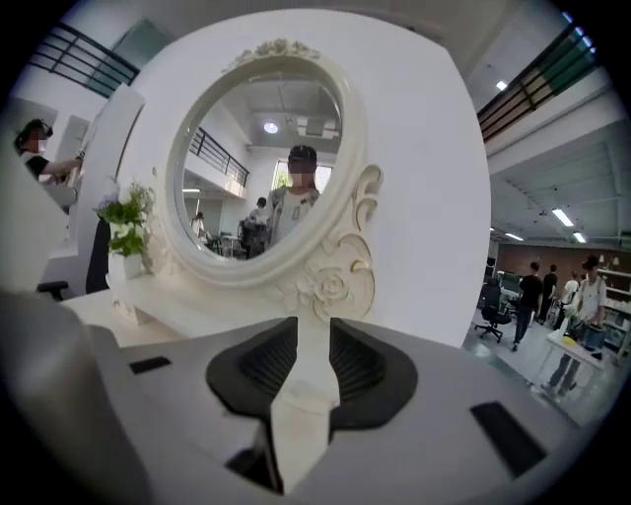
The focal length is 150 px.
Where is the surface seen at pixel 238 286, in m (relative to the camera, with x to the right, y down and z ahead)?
(-0.159, 0.078, 0.278)

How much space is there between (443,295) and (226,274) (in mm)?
486

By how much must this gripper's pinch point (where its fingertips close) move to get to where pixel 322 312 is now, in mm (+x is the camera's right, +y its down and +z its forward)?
(20, 72, 170)

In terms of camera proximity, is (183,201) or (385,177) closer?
(385,177)

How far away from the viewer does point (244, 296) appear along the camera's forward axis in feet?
0.950

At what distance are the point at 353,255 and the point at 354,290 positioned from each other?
65 millimetres

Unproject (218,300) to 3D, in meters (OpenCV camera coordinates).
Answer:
(-0.223, 0.120, 0.295)

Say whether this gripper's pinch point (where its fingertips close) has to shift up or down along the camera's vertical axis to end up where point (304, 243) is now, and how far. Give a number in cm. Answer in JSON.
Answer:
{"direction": "up", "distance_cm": 6.2}

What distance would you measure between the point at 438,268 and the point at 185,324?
0.621m

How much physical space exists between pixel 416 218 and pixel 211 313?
497 millimetres

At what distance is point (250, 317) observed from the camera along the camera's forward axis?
0.949 feet

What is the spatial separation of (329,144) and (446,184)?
278 millimetres

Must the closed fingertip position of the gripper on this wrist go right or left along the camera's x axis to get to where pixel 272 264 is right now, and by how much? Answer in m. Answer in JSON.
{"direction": "left", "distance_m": 0.073}

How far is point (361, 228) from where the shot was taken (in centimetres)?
26.2

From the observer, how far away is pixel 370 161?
9.96 inches

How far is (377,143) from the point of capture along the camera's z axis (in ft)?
0.826

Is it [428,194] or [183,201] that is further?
[183,201]

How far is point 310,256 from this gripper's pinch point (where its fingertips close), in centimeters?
16.7

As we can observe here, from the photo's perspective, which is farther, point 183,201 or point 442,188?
point 183,201

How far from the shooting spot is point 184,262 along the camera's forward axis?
0.290 metres

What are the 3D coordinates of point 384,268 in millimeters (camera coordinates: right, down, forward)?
(130, 40, 269)

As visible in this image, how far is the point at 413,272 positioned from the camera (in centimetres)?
27.1

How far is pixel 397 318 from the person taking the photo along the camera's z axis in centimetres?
27.7

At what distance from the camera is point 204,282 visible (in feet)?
0.951

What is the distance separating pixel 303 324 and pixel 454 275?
364 mm
